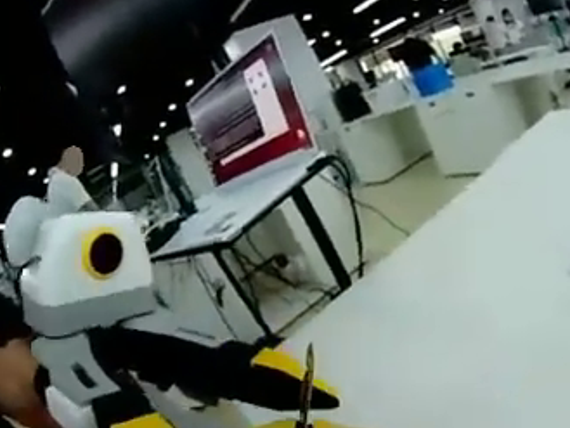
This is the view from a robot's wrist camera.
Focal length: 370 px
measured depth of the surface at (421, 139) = 393 cm.
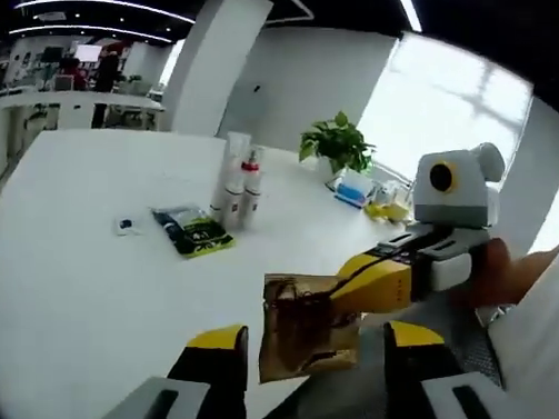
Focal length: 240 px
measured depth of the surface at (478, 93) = 157 cm.
